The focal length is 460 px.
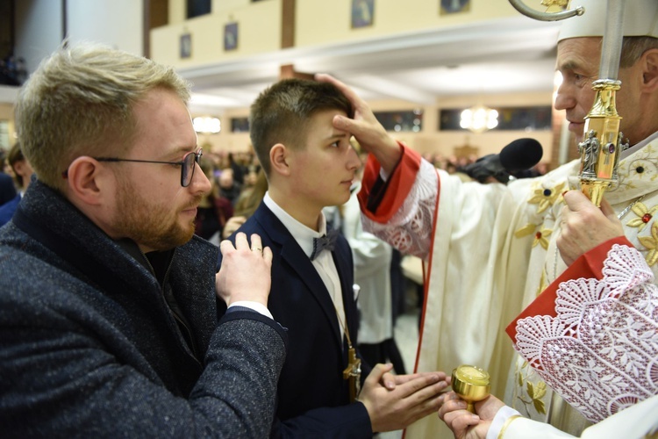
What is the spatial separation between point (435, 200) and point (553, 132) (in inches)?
222

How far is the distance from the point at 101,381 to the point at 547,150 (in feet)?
46.8

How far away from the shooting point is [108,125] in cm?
93

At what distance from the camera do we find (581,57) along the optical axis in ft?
4.17

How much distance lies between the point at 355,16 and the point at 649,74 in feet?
22.8

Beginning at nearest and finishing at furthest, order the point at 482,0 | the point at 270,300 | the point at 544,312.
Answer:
the point at 544,312 < the point at 270,300 < the point at 482,0

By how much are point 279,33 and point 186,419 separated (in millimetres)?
8729

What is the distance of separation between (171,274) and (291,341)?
1.32 feet

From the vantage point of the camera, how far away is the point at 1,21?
15375 mm

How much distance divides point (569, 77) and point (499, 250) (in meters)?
0.61

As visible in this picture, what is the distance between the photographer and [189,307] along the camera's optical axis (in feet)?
3.73

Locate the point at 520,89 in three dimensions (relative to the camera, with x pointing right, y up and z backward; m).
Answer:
(5.26, 3.57, -12.73)

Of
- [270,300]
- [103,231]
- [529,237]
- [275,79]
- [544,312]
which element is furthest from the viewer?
[275,79]

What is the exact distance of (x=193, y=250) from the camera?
4.09 feet

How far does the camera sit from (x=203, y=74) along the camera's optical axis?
9.98 metres

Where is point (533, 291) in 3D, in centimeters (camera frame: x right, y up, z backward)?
(66, -23, -150)

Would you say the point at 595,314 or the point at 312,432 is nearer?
the point at 595,314

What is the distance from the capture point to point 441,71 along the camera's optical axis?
10.2m

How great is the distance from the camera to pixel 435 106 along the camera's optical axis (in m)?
14.8

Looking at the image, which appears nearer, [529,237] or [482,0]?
[529,237]

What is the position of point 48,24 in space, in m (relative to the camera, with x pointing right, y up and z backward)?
(-8.27, 5.76, -13.70)

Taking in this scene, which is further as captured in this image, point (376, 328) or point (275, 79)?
point (275, 79)

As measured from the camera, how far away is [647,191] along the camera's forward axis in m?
1.26
